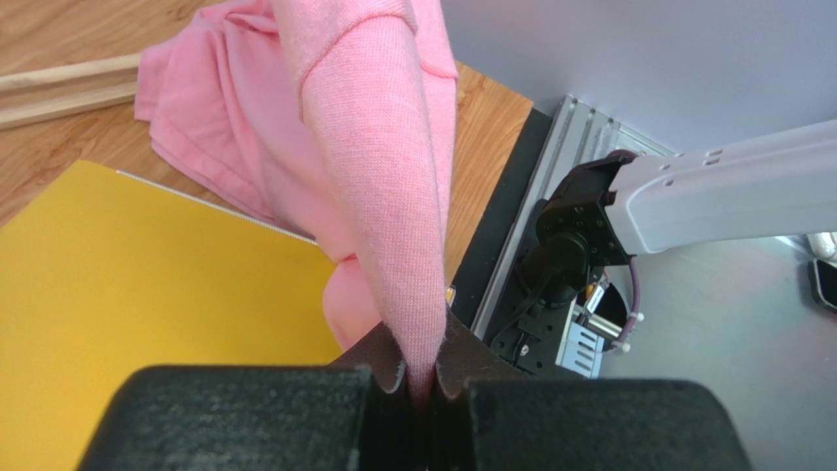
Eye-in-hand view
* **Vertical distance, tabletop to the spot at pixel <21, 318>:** 9 cm.
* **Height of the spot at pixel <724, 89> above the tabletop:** 11 cm.
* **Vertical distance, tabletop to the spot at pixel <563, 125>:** 0 cm.
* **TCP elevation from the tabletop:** 23 cm.
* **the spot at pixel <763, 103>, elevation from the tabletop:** 12 cm.
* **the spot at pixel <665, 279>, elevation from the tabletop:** 0 cm.
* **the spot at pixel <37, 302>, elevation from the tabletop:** 9 cm.
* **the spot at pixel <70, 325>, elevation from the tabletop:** 9 cm.
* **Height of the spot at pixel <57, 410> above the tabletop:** 9 cm.
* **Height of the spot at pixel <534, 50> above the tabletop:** 4 cm.
